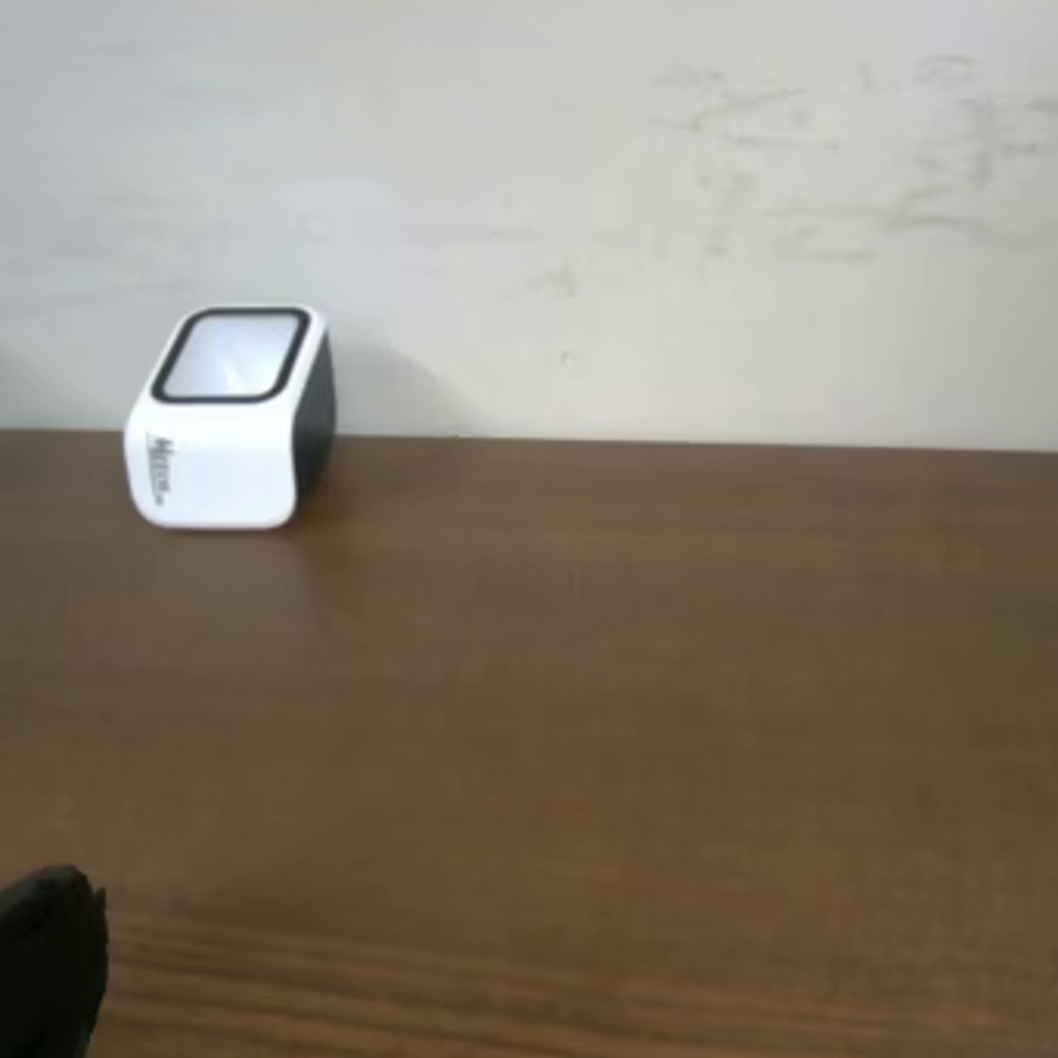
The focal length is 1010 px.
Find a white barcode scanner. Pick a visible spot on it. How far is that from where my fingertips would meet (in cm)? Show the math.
Where the fingertips would meet: at (578, 924), depth ≈ 9.5 cm
White barcode scanner: at (228, 439), depth ≈ 51.1 cm
Ahead = object depth - fingertip depth = 51.1 - 9.5 = 41.6 cm
Right of the fingertips ≈ -17.9 cm
Down from the fingertips ≈ -9.4 cm
Straight-line distance = sqrt(ahead^2 + right^2 + down^2) = sqrt(41.6^2 + (-17.9)^2 + (-9.4)^2) = 46.3 cm
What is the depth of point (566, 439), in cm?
63.4
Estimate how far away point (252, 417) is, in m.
0.51
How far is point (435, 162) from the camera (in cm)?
56.3
